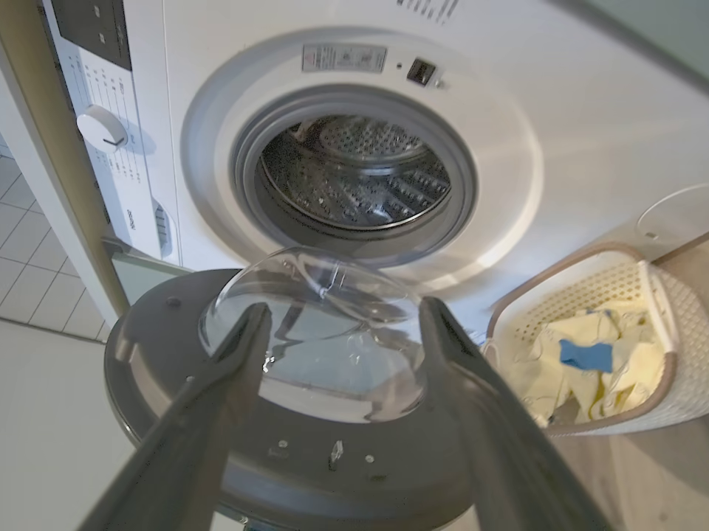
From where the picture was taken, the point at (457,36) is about 30.2 centimetres away.
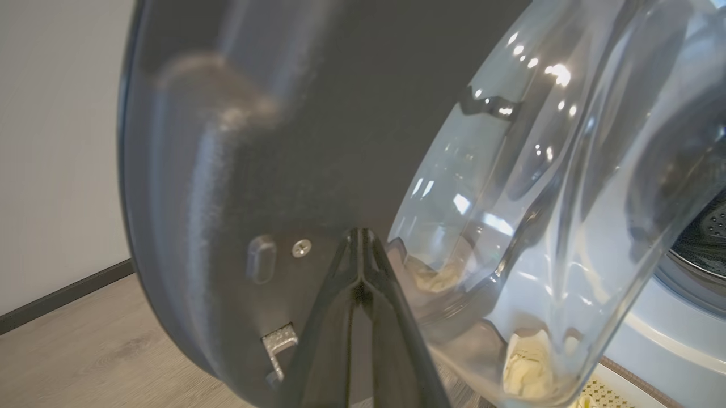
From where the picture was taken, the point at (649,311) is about 38.3 centimetres away.
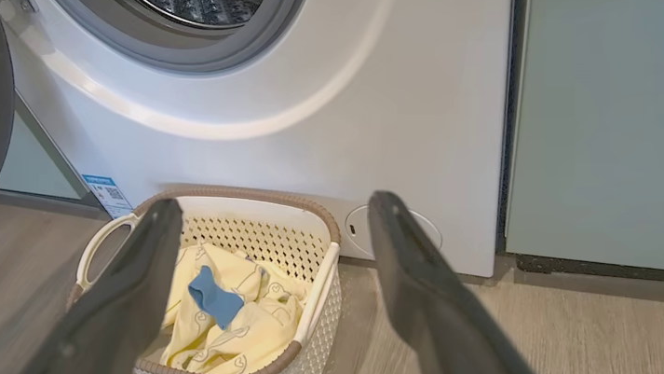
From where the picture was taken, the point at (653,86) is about 34.3 centimetres away.
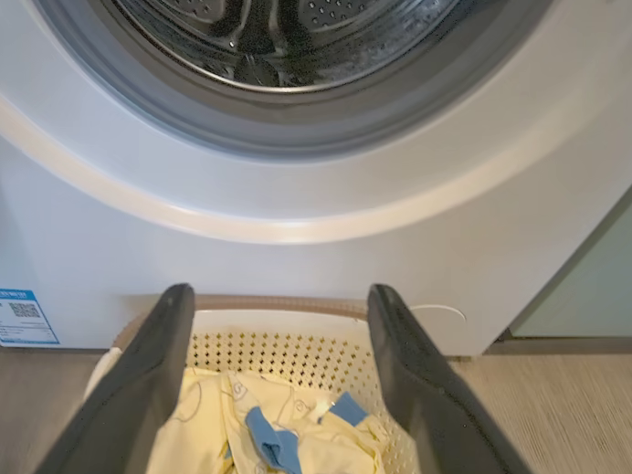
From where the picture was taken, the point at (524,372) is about 62.5 centimetres away.
